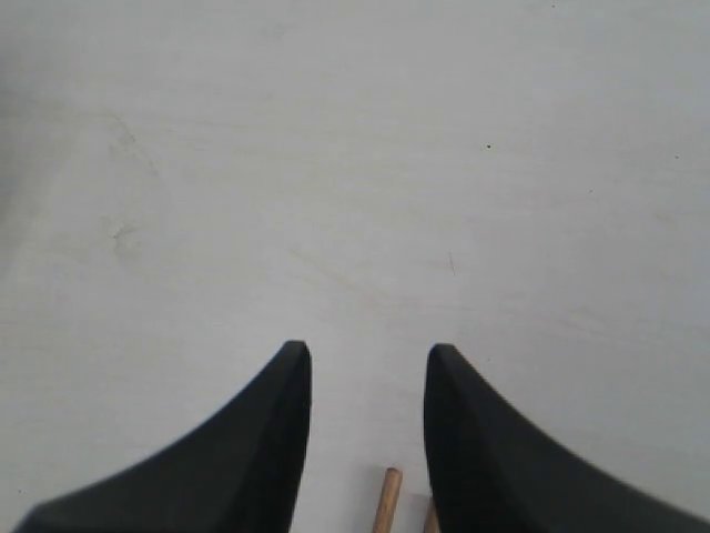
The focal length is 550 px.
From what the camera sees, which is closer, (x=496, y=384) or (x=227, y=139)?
(x=496, y=384)

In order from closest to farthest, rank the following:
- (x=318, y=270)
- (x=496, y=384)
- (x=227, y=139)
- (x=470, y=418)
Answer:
(x=470, y=418)
(x=496, y=384)
(x=318, y=270)
(x=227, y=139)

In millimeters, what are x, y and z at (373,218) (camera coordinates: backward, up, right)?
(-285, 14, 10)

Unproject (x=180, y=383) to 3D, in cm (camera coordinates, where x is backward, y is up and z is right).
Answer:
(-26.4, -6.7, -8.3)

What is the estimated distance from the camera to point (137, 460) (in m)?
0.253

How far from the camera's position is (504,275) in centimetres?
26.8

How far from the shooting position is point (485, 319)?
0.859 feet

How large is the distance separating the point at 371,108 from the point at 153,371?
180 millimetres

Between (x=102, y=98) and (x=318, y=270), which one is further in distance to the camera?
(x=102, y=98)

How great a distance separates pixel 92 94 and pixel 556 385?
0.993ft

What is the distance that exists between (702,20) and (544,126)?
11.5 centimetres

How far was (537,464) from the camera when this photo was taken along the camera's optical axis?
7.2cm

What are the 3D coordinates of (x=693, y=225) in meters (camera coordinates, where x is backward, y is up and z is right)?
(-0.269, 0.009, 0.166)

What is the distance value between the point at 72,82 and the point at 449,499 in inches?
13.25

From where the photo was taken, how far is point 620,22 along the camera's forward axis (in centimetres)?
31.5

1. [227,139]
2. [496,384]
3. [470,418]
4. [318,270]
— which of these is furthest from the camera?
[227,139]

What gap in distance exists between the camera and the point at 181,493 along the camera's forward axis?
0.060 meters

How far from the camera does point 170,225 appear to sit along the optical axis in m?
0.295

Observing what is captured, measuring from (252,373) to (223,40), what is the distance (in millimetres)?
203

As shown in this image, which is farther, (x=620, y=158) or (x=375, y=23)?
(x=375, y=23)

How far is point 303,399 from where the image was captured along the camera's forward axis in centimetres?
10.5

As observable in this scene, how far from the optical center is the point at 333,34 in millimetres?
331
